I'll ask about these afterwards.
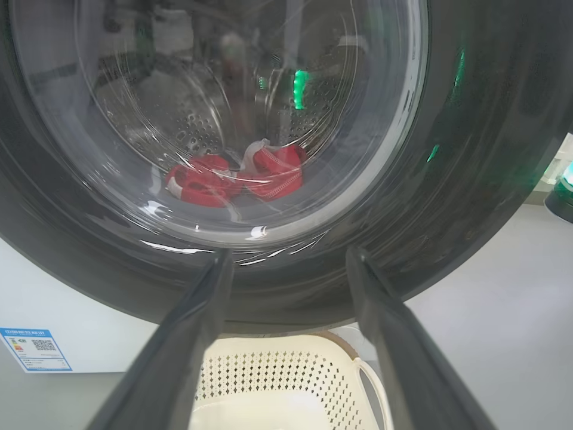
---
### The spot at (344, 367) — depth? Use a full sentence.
From where the picture was taken, the spot at (344, 367) is about 41.4 centimetres away.

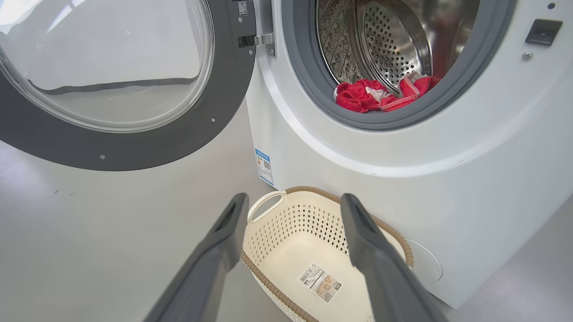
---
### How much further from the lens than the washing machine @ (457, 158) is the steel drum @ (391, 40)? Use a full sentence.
Compared with the washing machine @ (457, 158), the steel drum @ (391, 40) is farther from the lens by 32.0 centimetres.

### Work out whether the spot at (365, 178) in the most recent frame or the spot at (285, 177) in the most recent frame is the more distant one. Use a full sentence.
Seen from the camera, of the spot at (365, 178) in the most recent frame and the spot at (285, 177) in the most recent frame the further one is the spot at (285, 177) in the most recent frame.

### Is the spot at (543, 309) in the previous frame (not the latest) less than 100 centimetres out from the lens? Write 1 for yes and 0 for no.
1

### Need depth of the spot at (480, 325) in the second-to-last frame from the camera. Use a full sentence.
The image puts the spot at (480, 325) in the second-to-last frame at a depth of 64.9 centimetres.

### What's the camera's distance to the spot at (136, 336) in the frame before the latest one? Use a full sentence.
Looking through the camera, the spot at (136, 336) in the frame before the latest one is about 40.7 centimetres away.

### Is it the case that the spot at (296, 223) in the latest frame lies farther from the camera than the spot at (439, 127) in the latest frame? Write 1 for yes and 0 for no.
1

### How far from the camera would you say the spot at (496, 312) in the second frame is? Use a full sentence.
Relative to the camera, the spot at (496, 312) in the second frame sits at a depth of 40.7 centimetres.

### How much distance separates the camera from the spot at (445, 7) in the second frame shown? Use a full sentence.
The distance between the lens and the spot at (445, 7) in the second frame shown is 51.7 centimetres.

